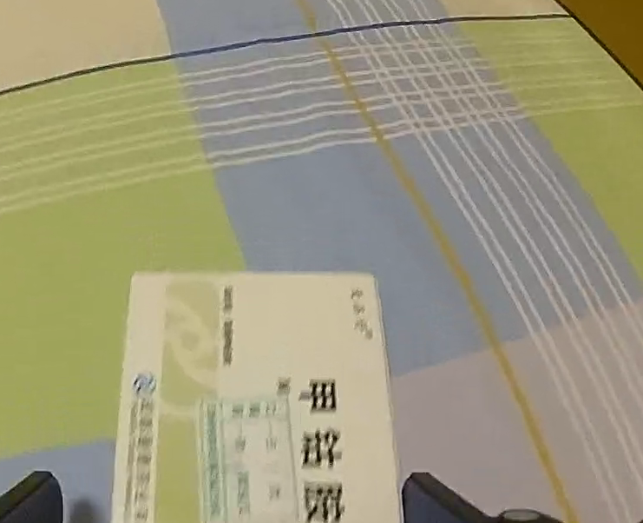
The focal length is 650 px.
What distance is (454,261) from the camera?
0.747ft

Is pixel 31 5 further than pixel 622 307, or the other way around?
pixel 31 5

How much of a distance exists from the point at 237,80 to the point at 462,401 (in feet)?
0.54

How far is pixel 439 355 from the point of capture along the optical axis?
0.20 meters

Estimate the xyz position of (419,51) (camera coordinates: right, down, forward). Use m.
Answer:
(0.049, -0.101, 0.299)

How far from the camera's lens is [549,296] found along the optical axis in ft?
0.73

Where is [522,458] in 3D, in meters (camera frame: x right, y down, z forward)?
(0.063, 0.059, 0.187)

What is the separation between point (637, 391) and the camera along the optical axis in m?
0.20

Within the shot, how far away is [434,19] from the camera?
1.043 ft

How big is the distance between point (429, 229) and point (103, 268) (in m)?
0.12

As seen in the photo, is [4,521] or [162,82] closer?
[4,521]

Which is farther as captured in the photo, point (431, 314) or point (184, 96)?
point (184, 96)

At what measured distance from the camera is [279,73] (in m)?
0.28

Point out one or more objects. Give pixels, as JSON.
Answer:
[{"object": "white medicine box", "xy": [255, 448]}]

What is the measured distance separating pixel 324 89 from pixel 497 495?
0.18 m

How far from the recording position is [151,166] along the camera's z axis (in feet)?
0.78

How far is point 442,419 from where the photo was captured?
192 mm
